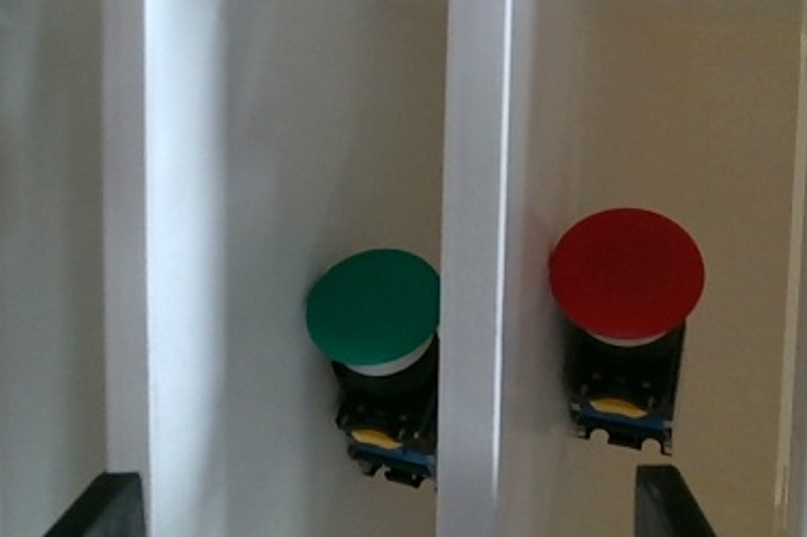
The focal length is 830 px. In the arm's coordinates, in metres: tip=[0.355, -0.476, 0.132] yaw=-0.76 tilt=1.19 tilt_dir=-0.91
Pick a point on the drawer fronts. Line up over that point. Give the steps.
Drawer fronts: pixel (477, 295)
Going straight down, the gripper lands at: (394, 487)
Gap right in the picture ≈ 0.007 m
Gap up in the picture ≈ 0.040 m
Picture right, in the arm's axes = (cos(yaw), sin(yaw)) = (cos(-0.76), sin(-0.76)) = (0.725, -0.689)
Picture up, in the arm's axes = (-sin(yaw), cos(yaw)) = (0.689, 0.725)
Move = gap right × picture right + gap up × picture up = 0.007 × (0.725, -0.689) + 0.040 × (0.689, 0.725) = (0.033, 0.024) m
Goal = tip + move = (0.355, -0.476) + (0.033, 0.024) = (0.388, -0.452) m
Distance to move = √(0.033² + 0.024²) = 0.041 m
Lined up before moving (within 0.02 m)? 0.041 ≥ 0.02, so no
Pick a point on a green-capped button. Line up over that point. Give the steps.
Green-capped button: pixel (372, 308)
Going straight down, the gripper lands at: (394, 487)
Gap right in the picture ≈ 0.057 m (measured parallel to the ground, though from here the point appears left of the landing spot)
Gap up in the picture ≈ 0.011 m
Picture right, in the arm's axes = (cos(yaw), sin(yaw)) = (cos(-0.76), sin(-0.76)) = (0.725, -0.689)
Picture up, in the arm's axes = (-sin(yaw), cos(yaw)) = (0.689, 0.725)
Move = gap right × picture right + gap up × picture up = 0.057 × (0.725, -0.689) + 0.011 × (0.689, 0.725) = (0.049, -0.031) m
Goal = tip + move = (0.355, -0.476) + (0.049, -0.031) = (0.404, -0.507) m
Distance to move = √(0.049² + (-0.031)²) = 0.058 m
Lined up before moving (within 0.02 m)? 0.058 ≥ 0.02, so no
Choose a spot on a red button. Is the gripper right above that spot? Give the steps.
Red button: pixel (627, 276)
Going straight down, the gripper lands at: (394, 487)
Gap right in the picture ≈ 0.067 m
Gap up in the picture ≈ 0.025 m
Picture right, in the arm's axes = (cos(yaw), sin(yaw)) = (cos(-0.76), sin(-0.76)) = (0.725, -0.689)
Picture up, in the arm's axes = (-sin(yaw), cos(yaw)) = (0.689, 0.725)
Move = gap right × picture right + gap up × picture up = 0.067 × (0.725, -0.689) + 0.025 × (0.689, 0.725) = (0.066, -0.028) m
Goal = tip + move = (0.355, -0.476) + (0.066, -0.028) = (0.421, -0.504) m
Distance to move = √(0.066² + (-0.028)²) = 0.072 m
Lined up (within 0.02 m)? 0.072 ≥ 0.02, so no
